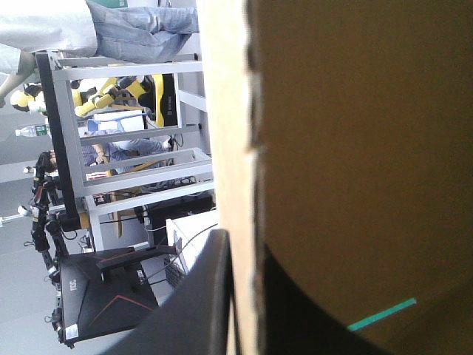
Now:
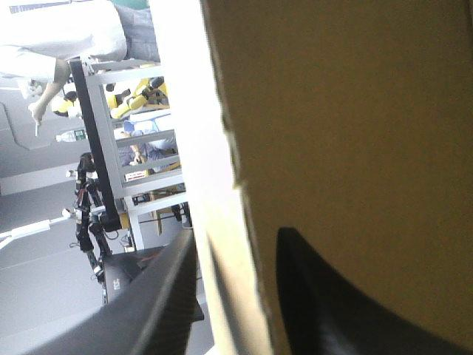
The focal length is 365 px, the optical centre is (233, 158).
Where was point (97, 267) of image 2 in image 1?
[53, 267]
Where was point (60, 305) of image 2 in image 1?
[9, 308]
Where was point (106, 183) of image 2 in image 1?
[67, 181]
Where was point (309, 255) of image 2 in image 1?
on the gripper
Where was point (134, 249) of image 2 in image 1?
[92, 250]
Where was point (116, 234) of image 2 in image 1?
[74, 234]
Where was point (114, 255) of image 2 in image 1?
[71, 255]
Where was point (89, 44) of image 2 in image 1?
[57, 39]
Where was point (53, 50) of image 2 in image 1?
[18, 42]
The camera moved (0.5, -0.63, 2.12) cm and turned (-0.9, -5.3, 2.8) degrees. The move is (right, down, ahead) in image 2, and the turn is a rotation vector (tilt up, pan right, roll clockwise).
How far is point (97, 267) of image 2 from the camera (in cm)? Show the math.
In image 1: (53, 267)
Lens distortion: small
With the camera's turn undone = (53, 267) rotated by (0.9, 5.3, -2.8) degrees = (99, 264)
Disparity in y = 264 - 267 = -3 px, too small to triangulate
Estimated depth: about 198.0 cm
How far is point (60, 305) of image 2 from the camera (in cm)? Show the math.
In image 1: (9, 308)
Lens distortion: small
With the camera's turn undone = (9, 308) rotated by (0.9, 5.3, -2.8) degrees = (61, 304)
Disparity in x = 61 - 60 = 1 px, too small to triangulate
Estimated depth: about 265.9 cm
